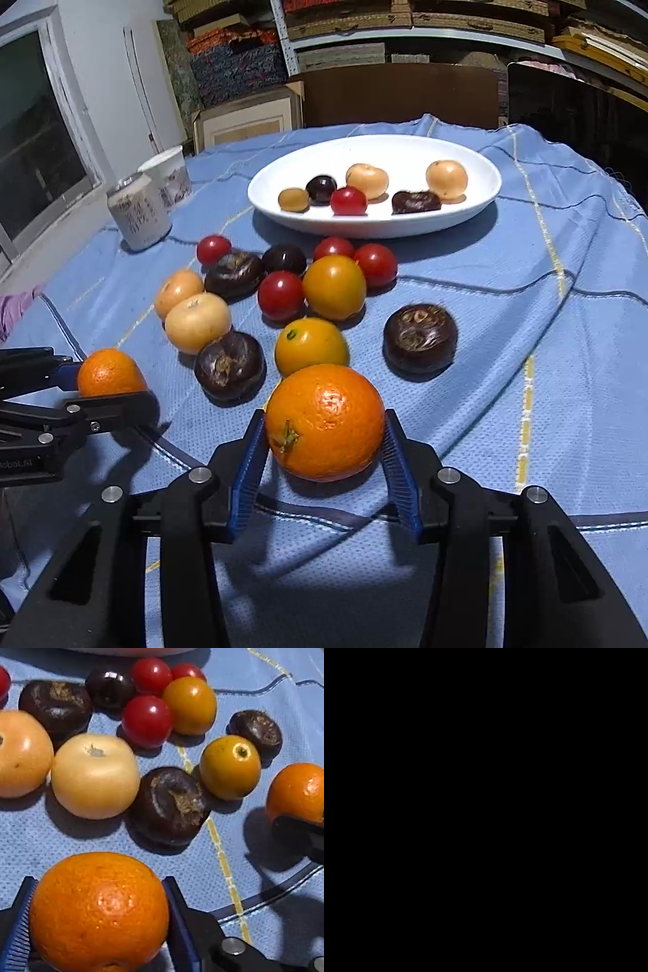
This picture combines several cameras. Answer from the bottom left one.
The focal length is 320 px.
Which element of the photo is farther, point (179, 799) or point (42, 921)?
point (179, 799)

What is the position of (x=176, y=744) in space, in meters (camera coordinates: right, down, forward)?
(0.010, -0.042, 0.205)

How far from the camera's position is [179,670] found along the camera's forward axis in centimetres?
21.3

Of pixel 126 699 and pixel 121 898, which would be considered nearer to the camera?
pixel 121 898

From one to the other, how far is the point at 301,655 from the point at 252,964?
43.0cm

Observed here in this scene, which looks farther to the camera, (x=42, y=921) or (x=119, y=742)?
(x=119, y=742)

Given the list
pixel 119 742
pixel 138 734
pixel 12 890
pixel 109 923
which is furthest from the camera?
pixel 138 734

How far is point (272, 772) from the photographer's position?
22.5 centimetres

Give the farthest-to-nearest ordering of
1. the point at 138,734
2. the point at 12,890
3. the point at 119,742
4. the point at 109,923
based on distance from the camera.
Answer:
the point at 138,734, the point at 119,742, the point at 12,890, the point at 109,923

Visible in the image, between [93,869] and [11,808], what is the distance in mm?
73

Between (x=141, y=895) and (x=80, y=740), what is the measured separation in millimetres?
81

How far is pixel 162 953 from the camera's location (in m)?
0.133

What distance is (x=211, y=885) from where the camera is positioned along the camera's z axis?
0.161m

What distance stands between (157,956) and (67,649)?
22.1cm

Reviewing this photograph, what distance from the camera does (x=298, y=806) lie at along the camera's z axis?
0.503 ft

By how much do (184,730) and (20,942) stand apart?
15.6 cm

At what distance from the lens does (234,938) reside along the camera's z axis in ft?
0.274

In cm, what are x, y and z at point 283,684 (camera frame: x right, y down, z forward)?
(12.2, -11.8, 27.8)

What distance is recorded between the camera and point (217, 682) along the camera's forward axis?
266 mm

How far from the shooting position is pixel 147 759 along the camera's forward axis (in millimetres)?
188

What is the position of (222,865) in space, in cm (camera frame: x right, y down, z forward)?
(3.4, 2.9, 17.0)

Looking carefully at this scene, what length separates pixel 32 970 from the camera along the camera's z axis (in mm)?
110

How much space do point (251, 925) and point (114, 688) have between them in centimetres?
15.4
